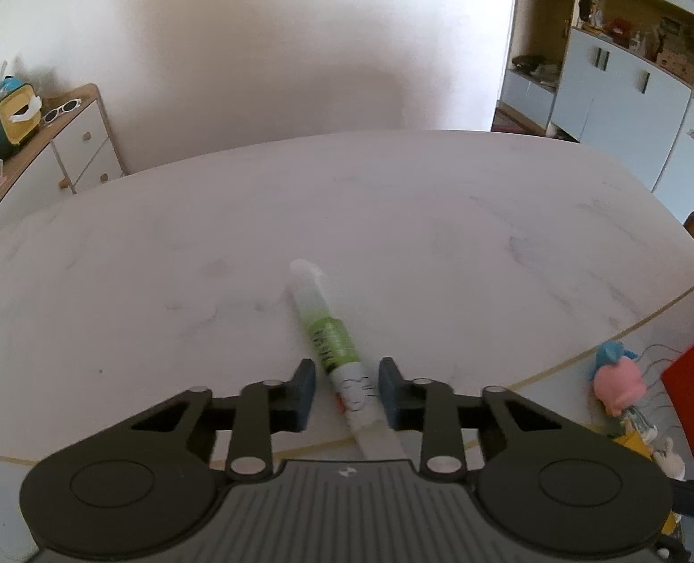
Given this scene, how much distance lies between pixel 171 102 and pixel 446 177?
829 mm

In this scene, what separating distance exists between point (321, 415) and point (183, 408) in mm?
82

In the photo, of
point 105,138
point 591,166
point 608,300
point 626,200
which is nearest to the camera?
point 608,300

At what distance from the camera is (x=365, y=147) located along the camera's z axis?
31.7 centimetres

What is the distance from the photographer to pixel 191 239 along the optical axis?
9.15 inches

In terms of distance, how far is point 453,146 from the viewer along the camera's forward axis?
326 millimetres

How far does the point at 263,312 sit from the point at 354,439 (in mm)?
90

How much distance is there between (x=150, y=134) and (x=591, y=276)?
40.75 inches

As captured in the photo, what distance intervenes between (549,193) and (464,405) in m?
0.279

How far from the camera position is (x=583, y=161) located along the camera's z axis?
33.8 cm

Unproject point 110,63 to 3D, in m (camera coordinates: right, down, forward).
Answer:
(-0.625, -0.584, 0.573)

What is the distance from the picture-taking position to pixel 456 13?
0.709m

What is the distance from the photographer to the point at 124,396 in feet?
0.501

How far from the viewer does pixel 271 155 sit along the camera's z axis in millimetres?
310

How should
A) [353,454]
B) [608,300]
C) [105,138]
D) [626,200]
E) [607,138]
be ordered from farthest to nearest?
[607,138]
[105,138]
[626,200]
[608,300]
[353,454]

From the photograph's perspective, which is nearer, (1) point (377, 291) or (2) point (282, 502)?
(2) point (282, 502)

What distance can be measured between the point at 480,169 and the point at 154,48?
85.5 cm

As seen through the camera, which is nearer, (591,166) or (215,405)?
(215,405)

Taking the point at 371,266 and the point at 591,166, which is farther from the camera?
the point at 591,166

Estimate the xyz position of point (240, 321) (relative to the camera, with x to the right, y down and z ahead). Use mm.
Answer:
(-62, 23, 187)

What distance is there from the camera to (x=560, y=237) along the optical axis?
0.781ft

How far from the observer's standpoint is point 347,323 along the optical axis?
187mm

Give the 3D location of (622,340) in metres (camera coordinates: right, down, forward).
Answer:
(0.195, 0.040, 0.173)
